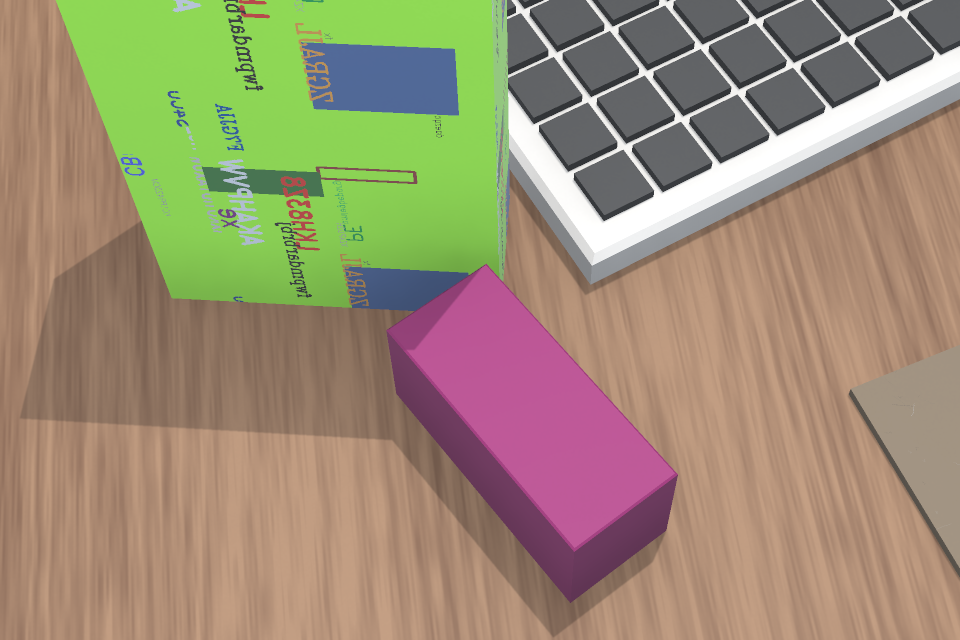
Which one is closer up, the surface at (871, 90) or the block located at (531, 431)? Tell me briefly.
The block located at (531, 431) is nearer the lens.

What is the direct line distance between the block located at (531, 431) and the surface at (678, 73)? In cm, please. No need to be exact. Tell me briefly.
I get 13cm.

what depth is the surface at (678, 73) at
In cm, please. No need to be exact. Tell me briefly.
45cm or so.

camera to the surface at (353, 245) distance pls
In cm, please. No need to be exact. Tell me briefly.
Roughly 40cm from the viewpoint.

